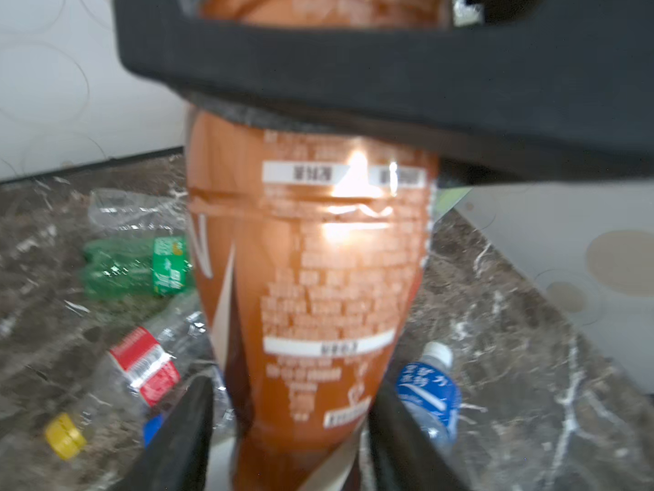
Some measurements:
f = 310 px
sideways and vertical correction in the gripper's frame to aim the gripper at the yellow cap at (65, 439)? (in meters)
It's 0.168 m left and 0.157 m down.
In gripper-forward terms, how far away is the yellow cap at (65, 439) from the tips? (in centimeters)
That'd be 7.9 cm.
